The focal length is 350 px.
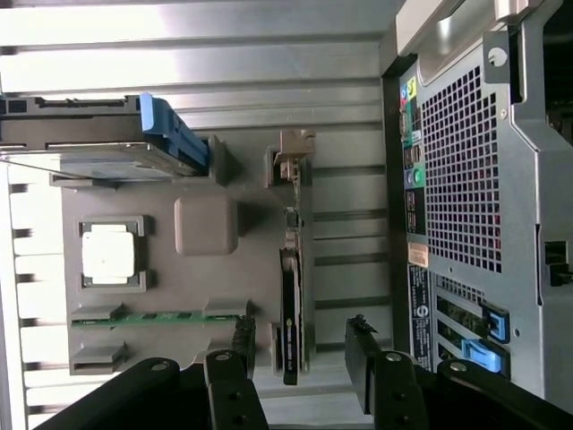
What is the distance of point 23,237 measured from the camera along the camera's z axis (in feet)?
1.023

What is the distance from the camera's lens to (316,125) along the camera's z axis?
1.038 ft

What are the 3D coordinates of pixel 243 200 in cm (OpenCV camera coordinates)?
(-3.7, -1.7, 31.0)

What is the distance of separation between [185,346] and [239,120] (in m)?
0.206

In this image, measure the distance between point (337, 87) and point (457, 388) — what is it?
27.8cm

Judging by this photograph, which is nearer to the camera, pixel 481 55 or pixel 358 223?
pixel 481 55

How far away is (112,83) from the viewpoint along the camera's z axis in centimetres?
31.1

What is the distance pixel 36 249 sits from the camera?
1.024ft

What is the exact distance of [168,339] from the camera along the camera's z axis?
0.310 meters

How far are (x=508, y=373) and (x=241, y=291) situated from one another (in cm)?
20.5

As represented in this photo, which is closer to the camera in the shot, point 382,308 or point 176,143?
point 176,143

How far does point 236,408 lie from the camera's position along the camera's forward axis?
0.249ft

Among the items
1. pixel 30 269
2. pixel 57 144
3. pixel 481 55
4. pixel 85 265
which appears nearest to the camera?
pixel 57 144

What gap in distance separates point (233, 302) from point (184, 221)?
0.517ft

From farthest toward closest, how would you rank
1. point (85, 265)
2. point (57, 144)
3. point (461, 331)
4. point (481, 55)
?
point (85, 265), point (461, 331), point (481, 55), point (57, 144)

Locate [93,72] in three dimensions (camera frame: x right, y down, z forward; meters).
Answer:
(-0.171, -0.131, 0.310)

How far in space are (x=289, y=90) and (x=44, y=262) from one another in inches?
10.55

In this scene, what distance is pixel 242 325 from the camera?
140mm

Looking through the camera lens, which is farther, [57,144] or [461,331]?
[461,331]

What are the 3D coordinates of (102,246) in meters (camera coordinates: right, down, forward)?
(-0.152, 0.023, 0.291)

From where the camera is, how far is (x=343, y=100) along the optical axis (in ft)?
1.038

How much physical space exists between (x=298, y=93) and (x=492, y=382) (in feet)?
0.907

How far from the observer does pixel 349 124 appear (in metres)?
0.317
